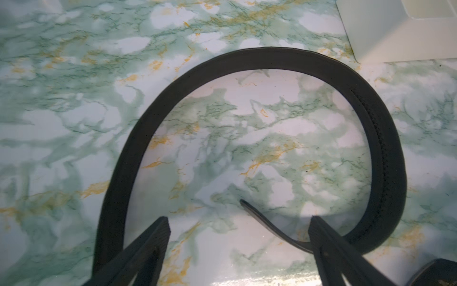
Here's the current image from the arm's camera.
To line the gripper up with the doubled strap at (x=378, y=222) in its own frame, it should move 5.7 in to the right and 2.3 in down.
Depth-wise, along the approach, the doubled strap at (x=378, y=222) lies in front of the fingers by 1.8 in.
